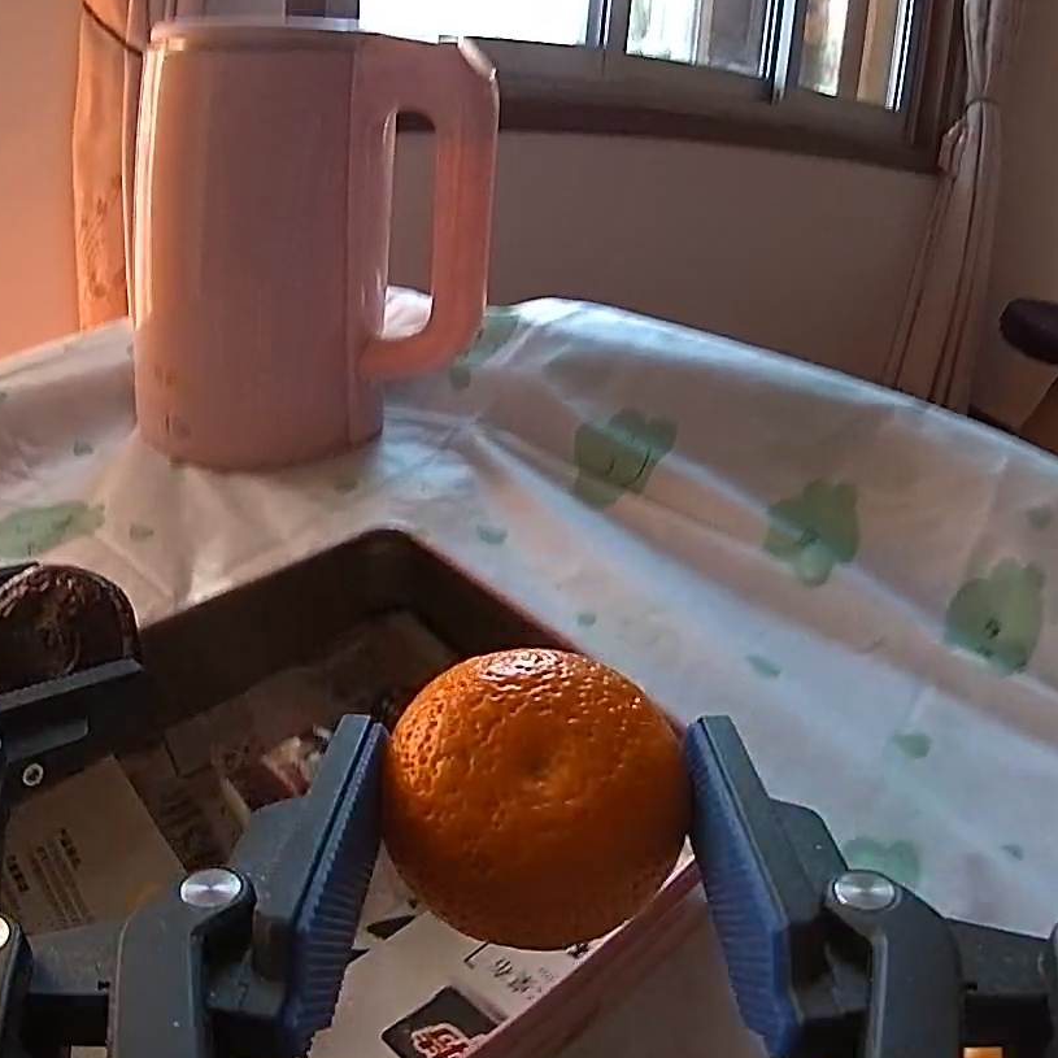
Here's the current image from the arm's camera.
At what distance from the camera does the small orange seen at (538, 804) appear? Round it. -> 4 in.
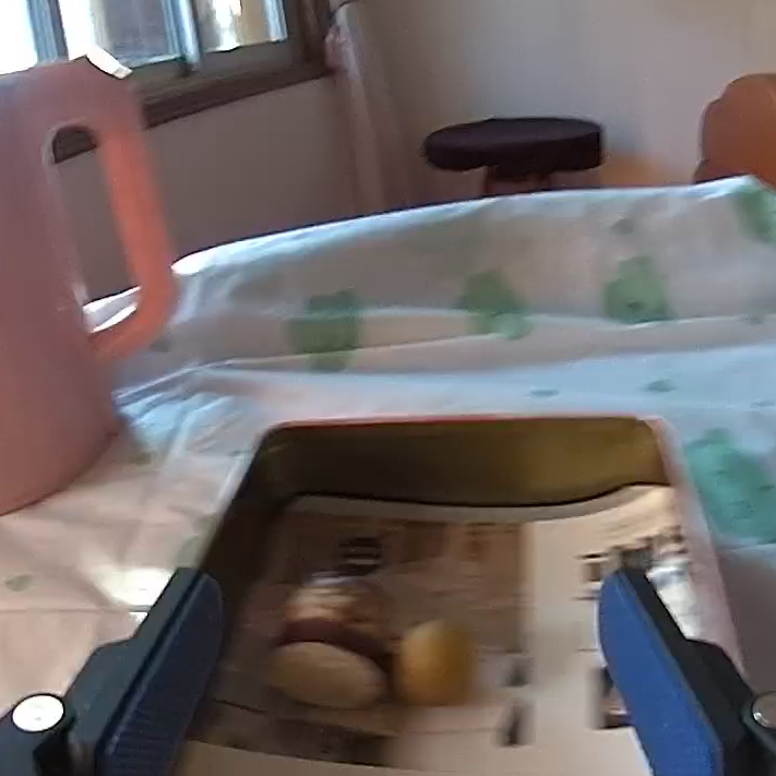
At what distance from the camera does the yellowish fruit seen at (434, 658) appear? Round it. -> 7 in.
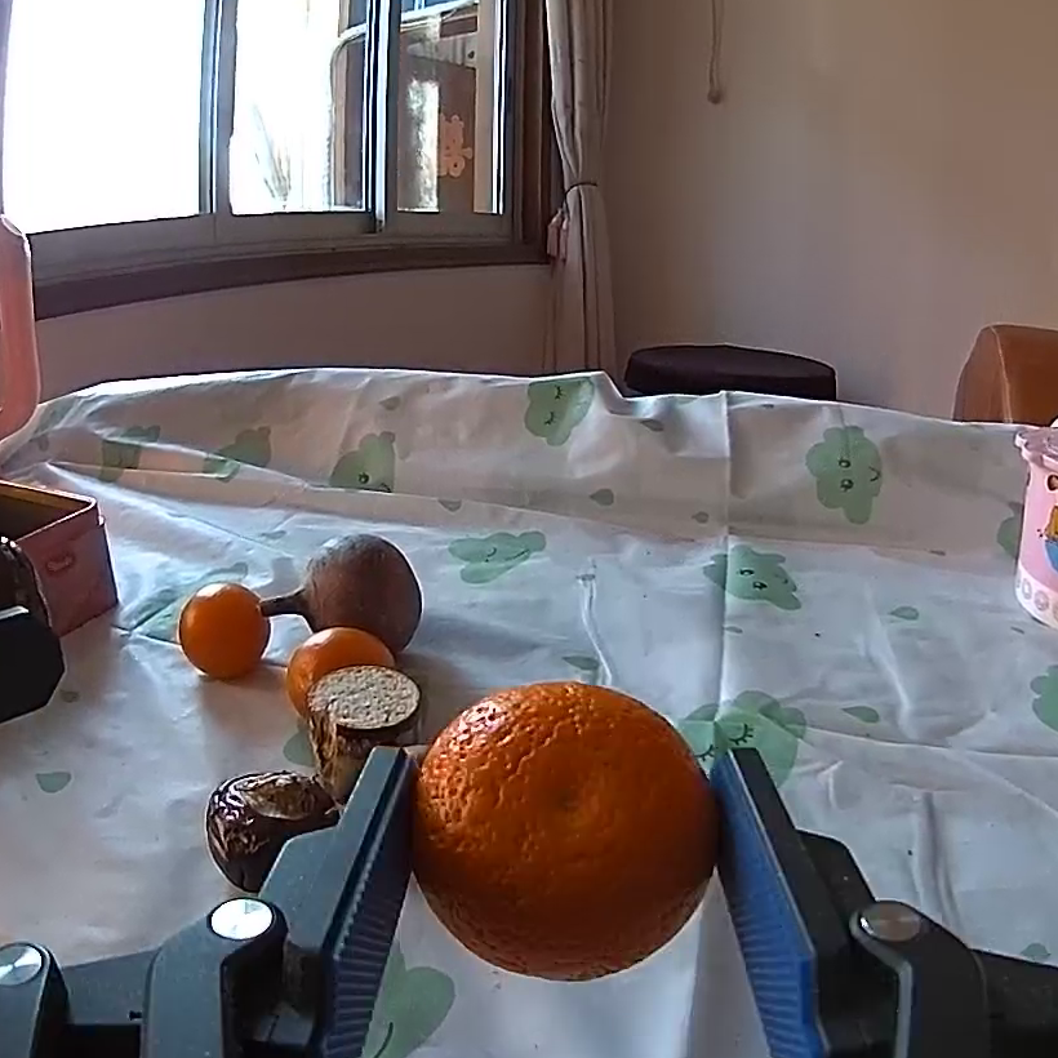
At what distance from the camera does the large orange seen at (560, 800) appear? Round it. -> 4 in.
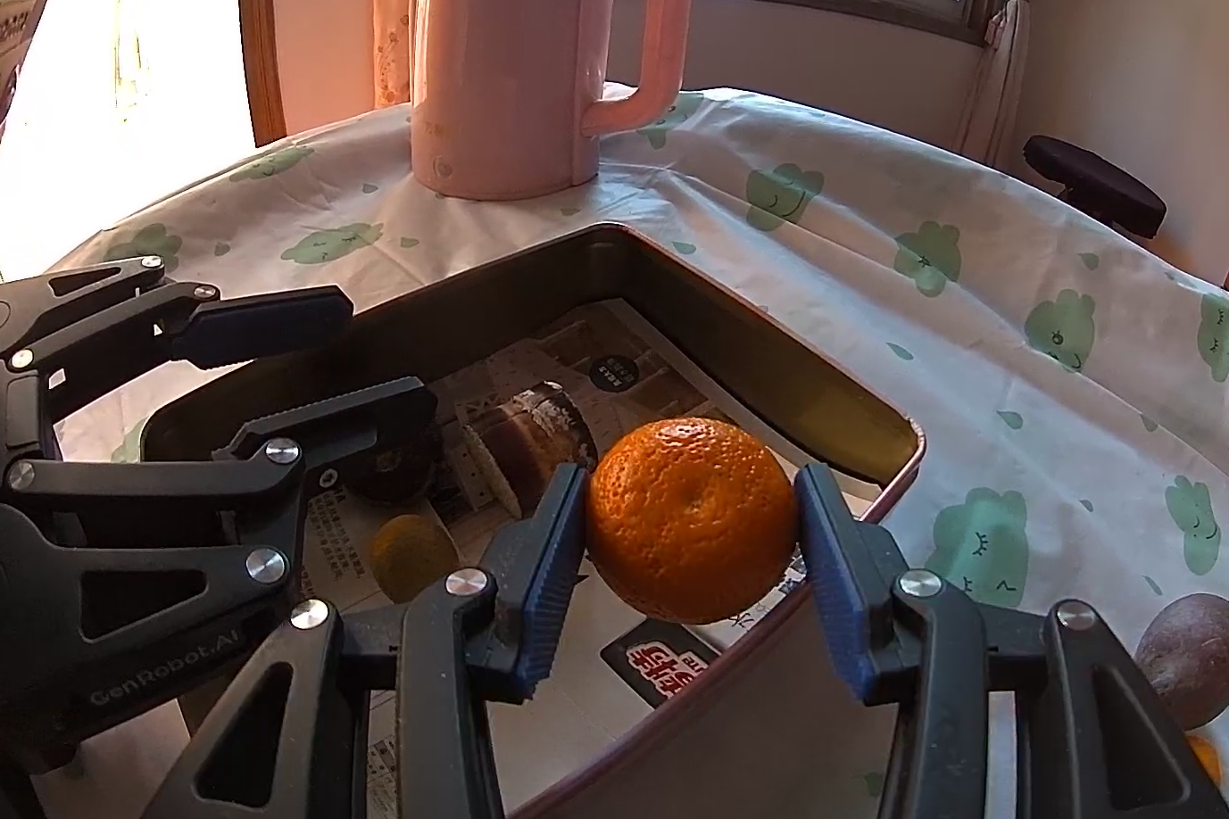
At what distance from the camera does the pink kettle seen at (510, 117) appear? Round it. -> 12 in.
